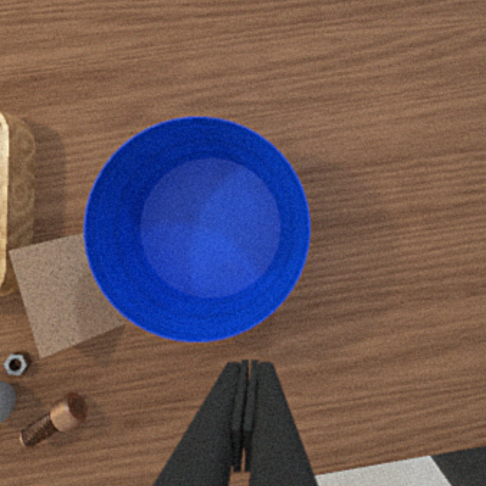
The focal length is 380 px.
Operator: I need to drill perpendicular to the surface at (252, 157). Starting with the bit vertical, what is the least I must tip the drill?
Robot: 73°.
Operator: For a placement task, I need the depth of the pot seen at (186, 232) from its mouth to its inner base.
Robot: 7.3 centimeters.
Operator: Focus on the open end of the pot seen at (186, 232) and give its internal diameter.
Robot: 18.5 centimeters.
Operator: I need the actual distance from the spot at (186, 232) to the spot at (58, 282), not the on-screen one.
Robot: 12.6 centimeters.
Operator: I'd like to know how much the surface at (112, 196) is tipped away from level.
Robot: 74°.
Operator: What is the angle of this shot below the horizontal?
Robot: 86°.
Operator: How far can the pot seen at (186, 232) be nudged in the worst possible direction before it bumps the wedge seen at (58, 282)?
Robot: 3.8 centimeters.
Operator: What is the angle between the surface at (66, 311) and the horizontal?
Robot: 37°.
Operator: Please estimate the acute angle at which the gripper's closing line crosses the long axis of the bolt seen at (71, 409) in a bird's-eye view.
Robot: 32°.
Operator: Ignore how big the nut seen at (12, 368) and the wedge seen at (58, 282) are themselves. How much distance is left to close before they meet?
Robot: 3.9 centimeters.
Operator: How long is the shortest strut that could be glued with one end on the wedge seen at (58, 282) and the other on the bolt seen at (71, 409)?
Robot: 4.5 centimeters.
